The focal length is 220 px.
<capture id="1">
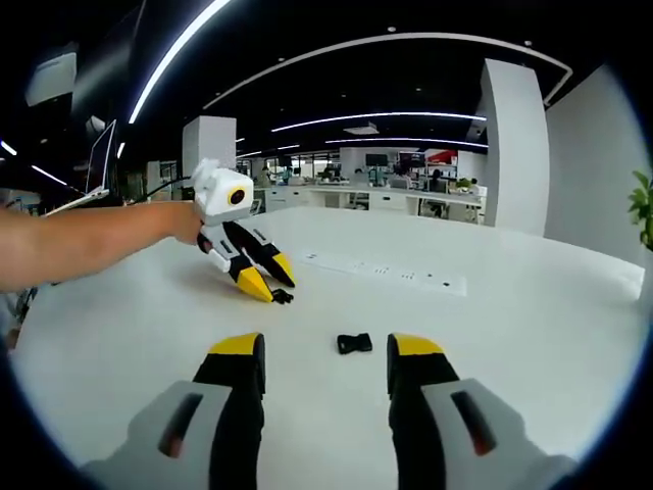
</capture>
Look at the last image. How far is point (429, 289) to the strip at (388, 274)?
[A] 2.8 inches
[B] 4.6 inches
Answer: A
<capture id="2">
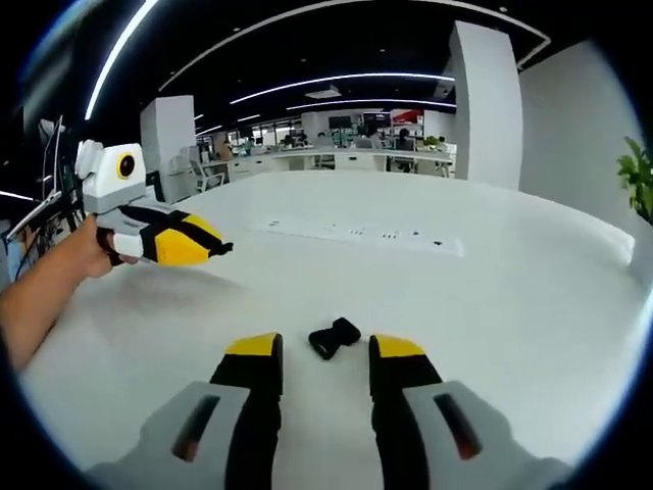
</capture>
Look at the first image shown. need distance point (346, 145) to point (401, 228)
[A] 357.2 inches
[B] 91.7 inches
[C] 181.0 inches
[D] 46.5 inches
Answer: C
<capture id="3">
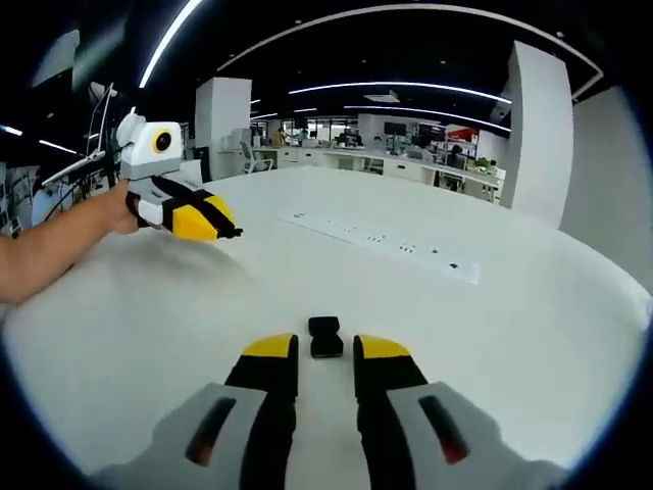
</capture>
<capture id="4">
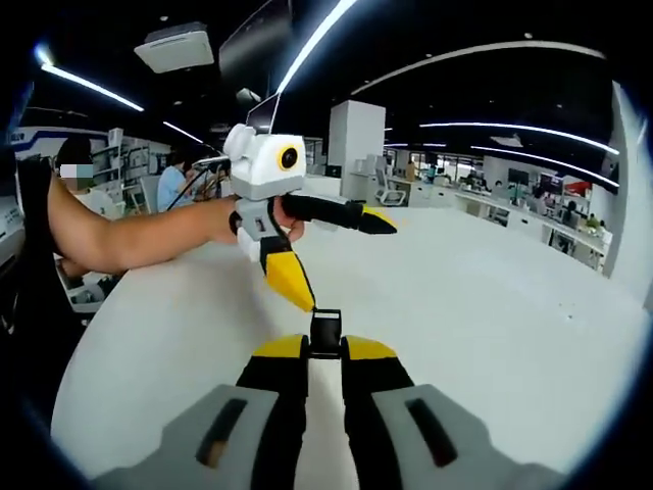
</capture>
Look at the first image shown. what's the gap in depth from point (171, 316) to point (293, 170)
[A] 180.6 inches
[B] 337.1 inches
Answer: A
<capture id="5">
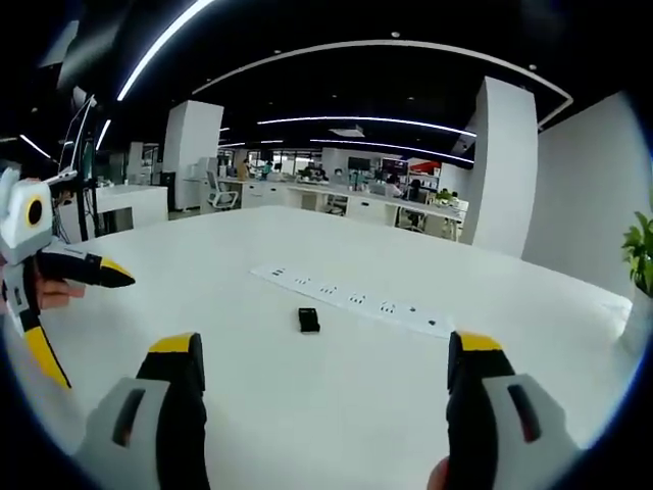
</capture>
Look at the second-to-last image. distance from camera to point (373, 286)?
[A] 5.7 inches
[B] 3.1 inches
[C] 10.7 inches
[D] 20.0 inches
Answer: C
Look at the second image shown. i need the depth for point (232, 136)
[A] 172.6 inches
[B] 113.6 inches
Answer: A
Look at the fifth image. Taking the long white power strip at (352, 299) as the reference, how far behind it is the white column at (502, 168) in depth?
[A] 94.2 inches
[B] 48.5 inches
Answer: B
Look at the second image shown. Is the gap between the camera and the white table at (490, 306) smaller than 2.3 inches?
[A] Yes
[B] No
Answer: B
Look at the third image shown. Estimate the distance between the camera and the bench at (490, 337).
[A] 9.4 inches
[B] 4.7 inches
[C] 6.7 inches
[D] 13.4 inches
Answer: B
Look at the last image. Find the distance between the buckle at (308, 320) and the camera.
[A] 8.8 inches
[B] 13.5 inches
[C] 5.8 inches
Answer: A
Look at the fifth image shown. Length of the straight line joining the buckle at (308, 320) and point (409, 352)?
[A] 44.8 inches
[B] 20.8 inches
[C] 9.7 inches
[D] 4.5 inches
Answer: D
